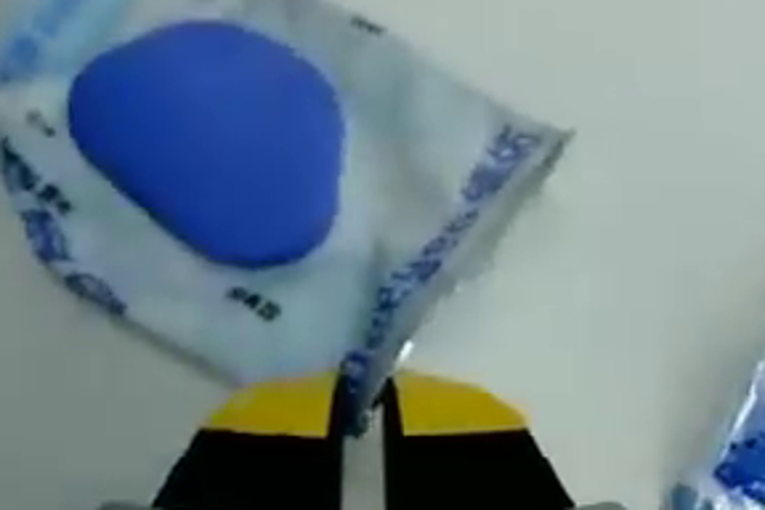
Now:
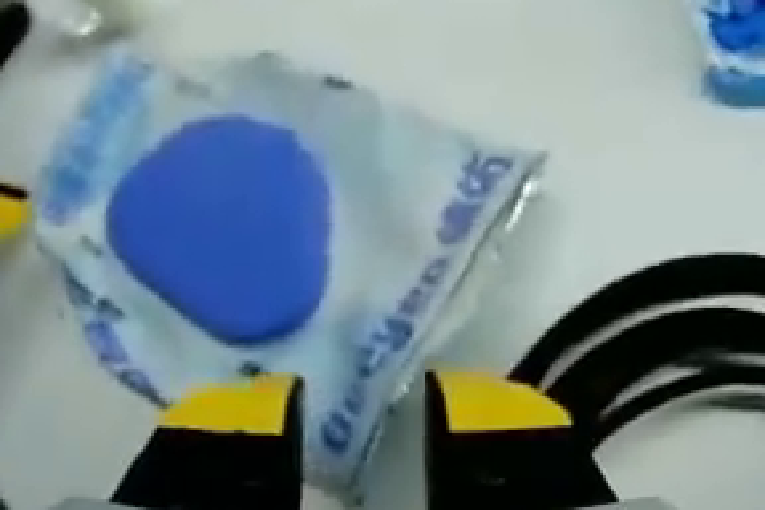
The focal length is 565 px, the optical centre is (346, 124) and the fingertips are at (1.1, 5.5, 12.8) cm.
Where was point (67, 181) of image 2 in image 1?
[21, 47]
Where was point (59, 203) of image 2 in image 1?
[5, 67]
